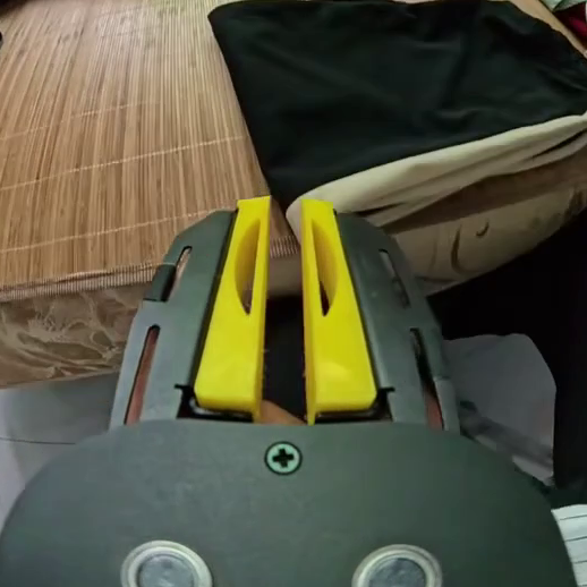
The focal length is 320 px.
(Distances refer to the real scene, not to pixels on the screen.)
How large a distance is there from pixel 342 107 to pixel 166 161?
0.16 meters

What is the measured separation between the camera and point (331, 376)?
0.07 m

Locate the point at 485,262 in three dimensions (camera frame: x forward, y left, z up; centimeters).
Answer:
(33.1, -22.0, 2.5)

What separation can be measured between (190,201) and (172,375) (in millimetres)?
189

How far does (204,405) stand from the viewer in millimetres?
69

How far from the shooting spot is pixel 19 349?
9.55 inches

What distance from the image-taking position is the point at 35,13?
24.9 cm

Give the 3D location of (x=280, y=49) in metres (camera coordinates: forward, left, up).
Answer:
(0.248, 0.011, 0.233)

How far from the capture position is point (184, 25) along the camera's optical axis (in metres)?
0.26

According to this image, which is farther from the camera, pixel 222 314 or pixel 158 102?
pixel 158 102

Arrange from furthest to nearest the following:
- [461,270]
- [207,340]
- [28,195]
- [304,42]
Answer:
[461,270]
[304,42]
[28,195]
[207,340]

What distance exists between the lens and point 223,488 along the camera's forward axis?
0.169 ft

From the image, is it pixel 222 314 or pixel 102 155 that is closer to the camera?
pixel 222 314

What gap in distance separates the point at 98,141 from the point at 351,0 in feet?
1.11

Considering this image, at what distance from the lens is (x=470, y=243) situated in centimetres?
28.5

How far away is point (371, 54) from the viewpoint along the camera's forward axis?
264mm

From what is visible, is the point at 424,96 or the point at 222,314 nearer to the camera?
the point at 222,314

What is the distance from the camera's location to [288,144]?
234 millimetres

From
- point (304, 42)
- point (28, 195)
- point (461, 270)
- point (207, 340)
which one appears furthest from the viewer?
point (461, 270)

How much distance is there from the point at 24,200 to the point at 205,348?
272 mm

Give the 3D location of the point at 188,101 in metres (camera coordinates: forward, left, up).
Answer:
(0.246, 0.098, 0.172)

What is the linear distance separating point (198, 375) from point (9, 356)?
321mm

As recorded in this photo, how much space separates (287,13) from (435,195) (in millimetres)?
251
